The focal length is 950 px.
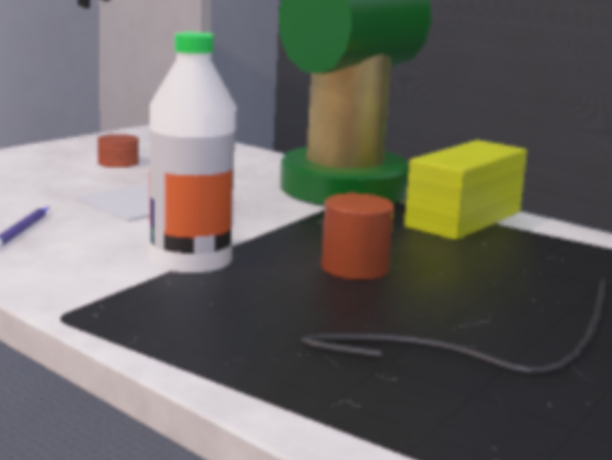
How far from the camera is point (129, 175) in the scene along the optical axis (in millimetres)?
1020

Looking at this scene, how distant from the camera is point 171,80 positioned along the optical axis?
0.720 m

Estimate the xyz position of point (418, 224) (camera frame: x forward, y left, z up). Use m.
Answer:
(0.880, -0.101, 0.006)

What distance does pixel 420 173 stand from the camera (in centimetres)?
86.7

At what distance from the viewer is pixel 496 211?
90.9cm

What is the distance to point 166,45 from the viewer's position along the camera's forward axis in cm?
282.3

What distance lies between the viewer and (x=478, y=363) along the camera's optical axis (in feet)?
2.037

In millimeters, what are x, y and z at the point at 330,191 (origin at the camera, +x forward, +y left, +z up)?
(930, -23, 38)

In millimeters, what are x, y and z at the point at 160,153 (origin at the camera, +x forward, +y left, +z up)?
(726, 113, 59)

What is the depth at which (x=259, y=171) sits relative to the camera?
3.494 ft

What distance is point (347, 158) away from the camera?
3.106ft

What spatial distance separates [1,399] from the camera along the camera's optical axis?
80.58 inches

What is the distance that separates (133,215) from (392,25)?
0.303 meters
